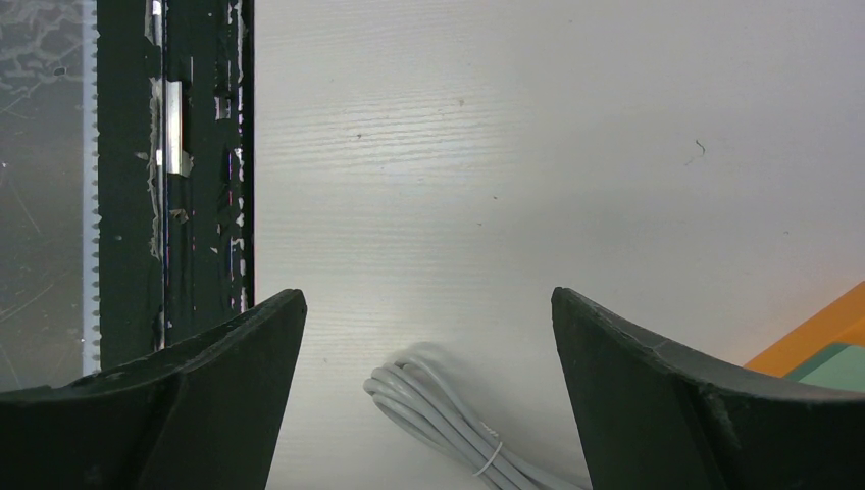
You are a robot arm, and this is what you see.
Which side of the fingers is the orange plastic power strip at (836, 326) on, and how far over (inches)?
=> 9.3 inches right.
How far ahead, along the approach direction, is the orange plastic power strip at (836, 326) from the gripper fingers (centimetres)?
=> Roughly 4.3 centimetres.
